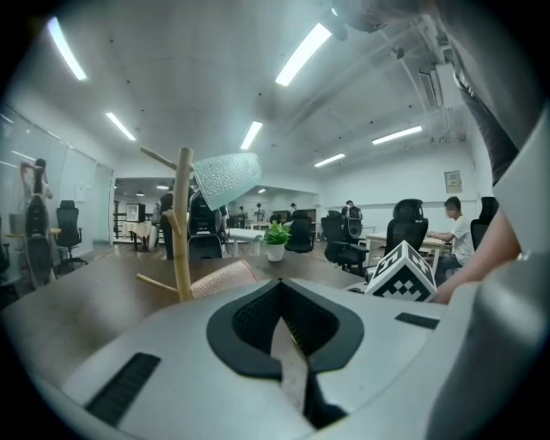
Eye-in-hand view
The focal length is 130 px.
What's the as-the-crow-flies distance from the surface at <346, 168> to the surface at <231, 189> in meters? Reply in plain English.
Just about 5.76 m.
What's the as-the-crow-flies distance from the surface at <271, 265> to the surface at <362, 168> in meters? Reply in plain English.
Just about 5.23 m.
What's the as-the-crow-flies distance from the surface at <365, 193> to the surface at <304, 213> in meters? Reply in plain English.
Just about 3.10 m.
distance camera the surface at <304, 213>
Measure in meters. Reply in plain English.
The camera is 2.74 m from the surface at <304, 213>.
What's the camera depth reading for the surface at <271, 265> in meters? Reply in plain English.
Depth: 0.62 m.
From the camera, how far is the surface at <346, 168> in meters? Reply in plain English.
Its depth is about 4.73 m.
